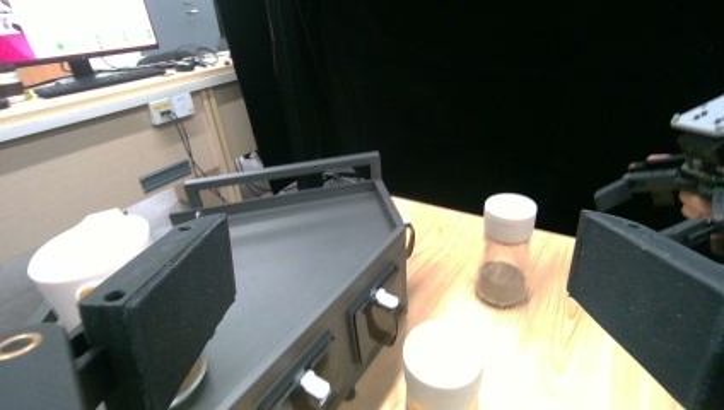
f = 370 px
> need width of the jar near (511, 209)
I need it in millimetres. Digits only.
45
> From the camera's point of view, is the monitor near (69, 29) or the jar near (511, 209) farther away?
monitor
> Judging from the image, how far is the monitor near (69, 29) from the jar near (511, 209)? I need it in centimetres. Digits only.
176.2
